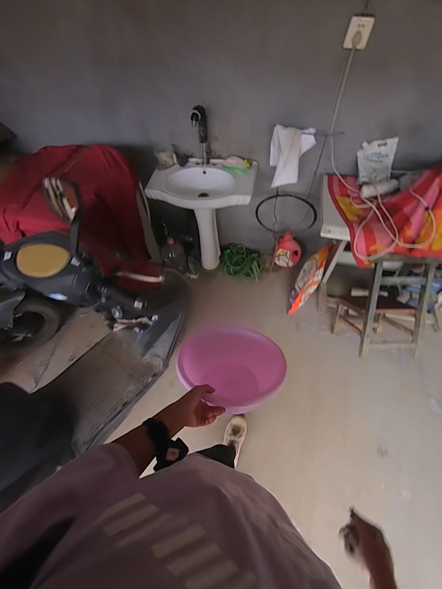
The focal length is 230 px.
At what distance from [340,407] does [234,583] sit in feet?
4.66

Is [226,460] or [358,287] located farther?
[358,287]

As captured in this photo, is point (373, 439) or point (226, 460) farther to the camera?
point (373, 439)

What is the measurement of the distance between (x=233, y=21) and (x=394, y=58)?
73.8 cm

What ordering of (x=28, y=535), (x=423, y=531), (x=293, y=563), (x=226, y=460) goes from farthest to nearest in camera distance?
(x=423, y=531)
(x=226, y=460)
(x=293, y=563)
(x=28, y=535)

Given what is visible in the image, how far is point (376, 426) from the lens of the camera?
128.9cm

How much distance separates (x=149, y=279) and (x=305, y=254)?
1460 mm

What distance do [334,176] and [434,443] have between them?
5.170ft

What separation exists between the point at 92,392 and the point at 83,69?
176.4cm

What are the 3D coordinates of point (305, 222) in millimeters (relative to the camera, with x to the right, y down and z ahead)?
(540, -458, 1485)

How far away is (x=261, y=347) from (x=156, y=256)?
46.98 inches

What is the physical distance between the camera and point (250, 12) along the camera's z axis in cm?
104.2

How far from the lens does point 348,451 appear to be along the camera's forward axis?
1.22 metres

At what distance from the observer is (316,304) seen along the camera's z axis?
172.4 cm

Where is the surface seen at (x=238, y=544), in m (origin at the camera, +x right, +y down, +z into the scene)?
(0.016, 0.223, 0.208)

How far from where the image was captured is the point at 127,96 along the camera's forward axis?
1418 millimetres

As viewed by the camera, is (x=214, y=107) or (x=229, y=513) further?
(x=214, y=107)

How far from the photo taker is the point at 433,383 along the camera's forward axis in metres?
1.39

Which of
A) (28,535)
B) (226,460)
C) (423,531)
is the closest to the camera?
(28,535)

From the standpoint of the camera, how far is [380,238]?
3.550 ft

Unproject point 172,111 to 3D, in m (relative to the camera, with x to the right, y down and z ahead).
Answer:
(-0.293, -1.104, 1.404)

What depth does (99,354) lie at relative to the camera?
1.24 metres

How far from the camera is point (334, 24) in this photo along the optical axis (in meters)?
0.97
